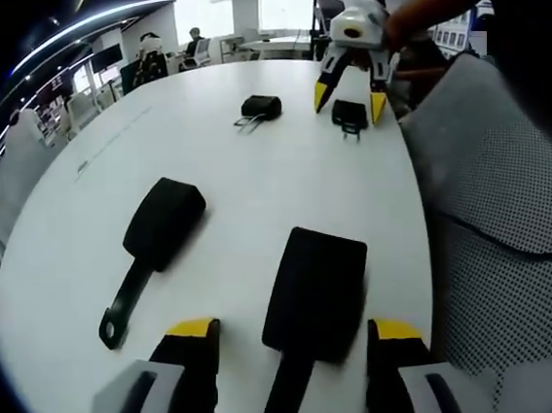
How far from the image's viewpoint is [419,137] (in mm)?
227

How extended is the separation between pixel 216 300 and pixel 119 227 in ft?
0.456

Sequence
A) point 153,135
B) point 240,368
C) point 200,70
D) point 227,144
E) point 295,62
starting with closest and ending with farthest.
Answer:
1. point 240,368
2. point 227,144
3. point 153,135
4. point 295,62
5. point 200,70

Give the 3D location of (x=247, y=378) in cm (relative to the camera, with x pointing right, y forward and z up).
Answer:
(-2.0, 9.3, -10.4)

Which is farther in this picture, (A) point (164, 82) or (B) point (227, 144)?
(A) point (164, 82)

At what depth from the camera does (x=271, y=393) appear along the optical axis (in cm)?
8.2

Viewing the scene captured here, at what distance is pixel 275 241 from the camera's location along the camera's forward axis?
0.153 metres

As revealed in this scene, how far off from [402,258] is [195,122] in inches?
12.79

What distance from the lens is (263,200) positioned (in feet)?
0.586

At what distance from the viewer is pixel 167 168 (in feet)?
0.724

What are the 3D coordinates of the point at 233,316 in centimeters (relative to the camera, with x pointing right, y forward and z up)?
(-2.9, 11.9, -7.1)

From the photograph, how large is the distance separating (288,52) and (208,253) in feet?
9.909

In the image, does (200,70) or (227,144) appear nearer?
(227,144)

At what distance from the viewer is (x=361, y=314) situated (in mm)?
114

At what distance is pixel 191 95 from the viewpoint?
40.2 centimetres

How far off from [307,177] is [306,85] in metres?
0.304

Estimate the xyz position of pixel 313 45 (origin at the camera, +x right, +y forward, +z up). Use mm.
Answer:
(302, 1392, 1442)

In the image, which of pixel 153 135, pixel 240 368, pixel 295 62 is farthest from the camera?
pixel 295 62

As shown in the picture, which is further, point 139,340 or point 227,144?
point 227,144

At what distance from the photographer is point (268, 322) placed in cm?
10.0

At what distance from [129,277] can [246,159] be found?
0.536 feet

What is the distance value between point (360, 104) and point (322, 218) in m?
0.208

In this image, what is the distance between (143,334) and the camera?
0.108 metres
